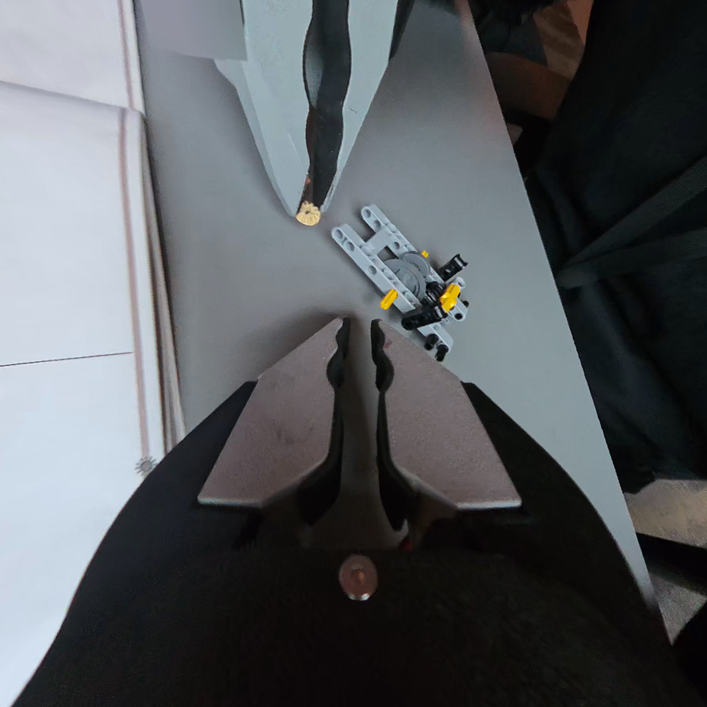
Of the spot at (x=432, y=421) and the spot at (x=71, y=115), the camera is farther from the spot at (x=71, y=115).
